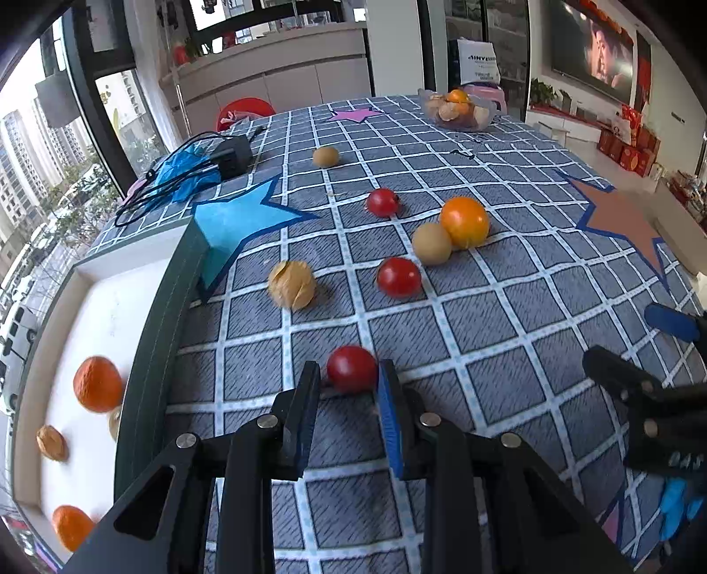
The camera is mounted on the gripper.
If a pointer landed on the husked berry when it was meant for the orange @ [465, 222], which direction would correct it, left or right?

right

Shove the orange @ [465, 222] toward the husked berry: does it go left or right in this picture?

left

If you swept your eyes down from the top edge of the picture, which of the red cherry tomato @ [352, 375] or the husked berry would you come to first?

the husked berry

